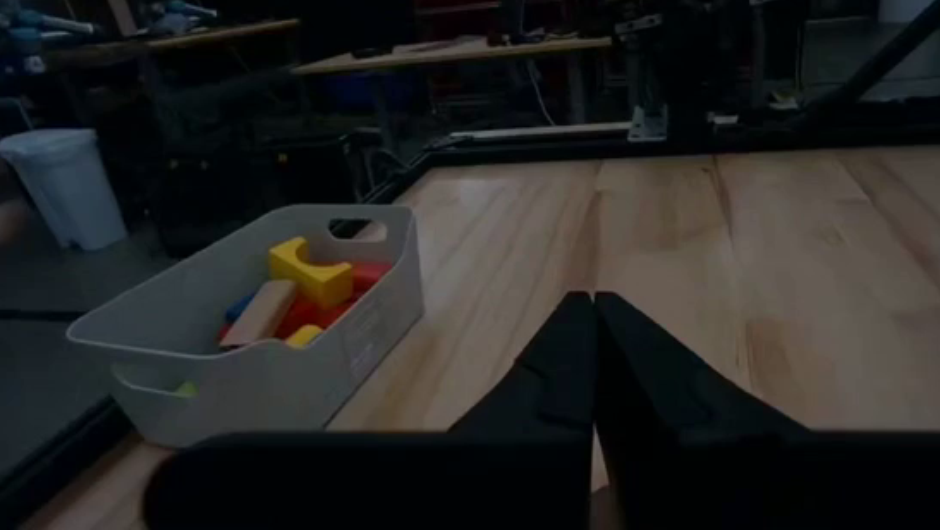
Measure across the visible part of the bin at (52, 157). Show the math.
Actual span ≈ 64.2 cm
Edge pixels: (42, 129), (80, 247)
Span in the image = √((80 - 42)² + (247 - 129)²) = 124 px
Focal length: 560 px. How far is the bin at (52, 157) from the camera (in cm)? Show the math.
Distance from the camera = focal length · actual span / span in the image = 560 · 64.2 / 124 = 289.9 cm
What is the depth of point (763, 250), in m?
0.475
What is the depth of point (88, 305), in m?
2.443
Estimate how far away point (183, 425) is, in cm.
31.8
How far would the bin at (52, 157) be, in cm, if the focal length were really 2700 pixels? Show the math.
Distance from the camera = focal length · actual span / span in the image = 2700 · 64.2 / 124 = 1397.9 cm
